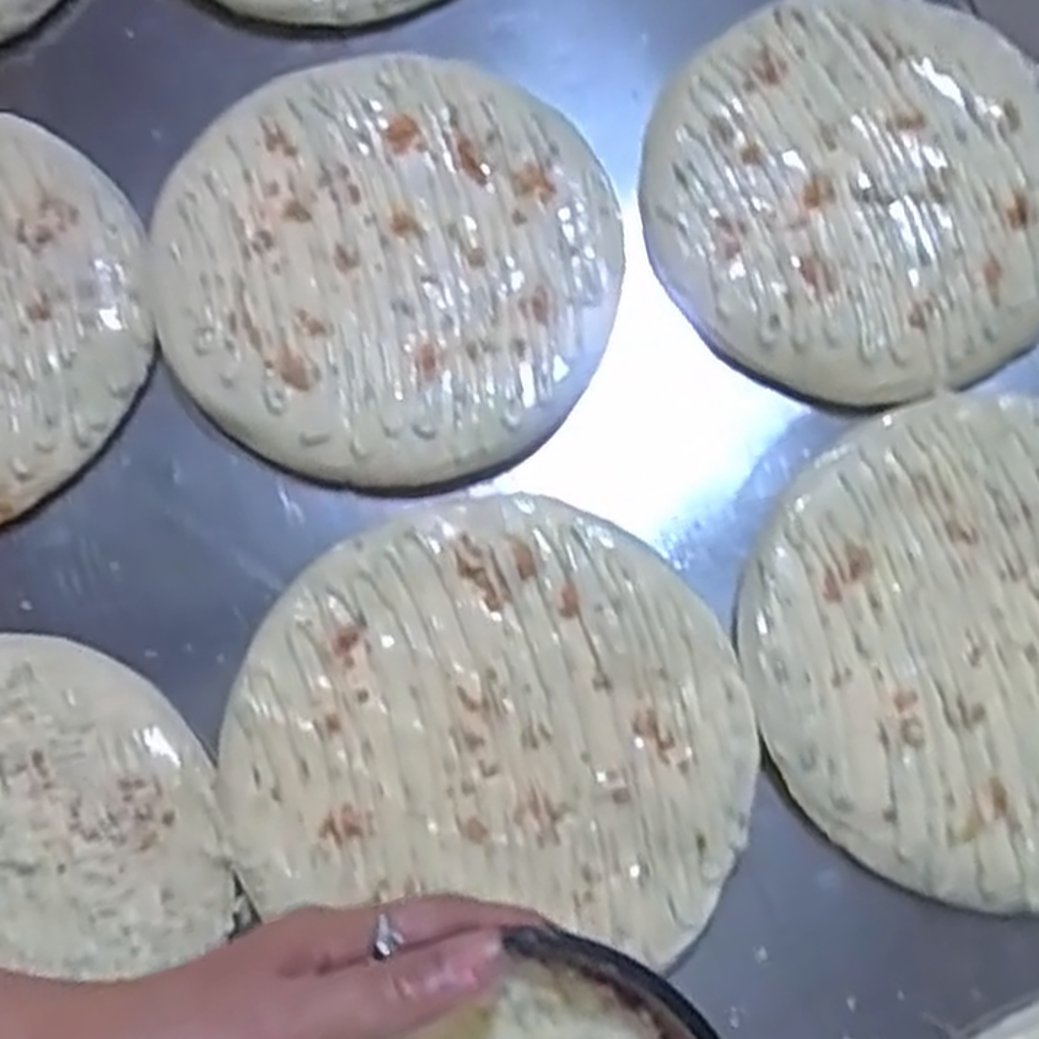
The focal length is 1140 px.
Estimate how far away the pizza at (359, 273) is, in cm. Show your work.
Edge pixels: (149, 267), (625, 267)
Real size ~ 20.8 cm
Apparent size = 625 - 149 = 476 px
Distance from the camera = focal length * real size / apparent size = 1140 * 20.8 / 476 = 49.8 cm
